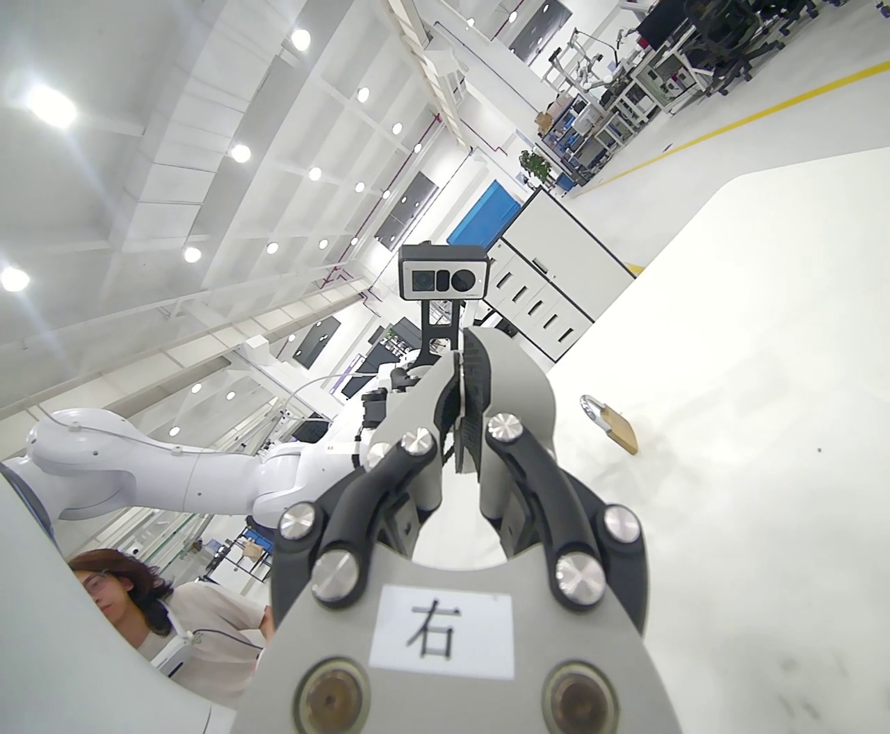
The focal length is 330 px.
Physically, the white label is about 0.025 metres in length.
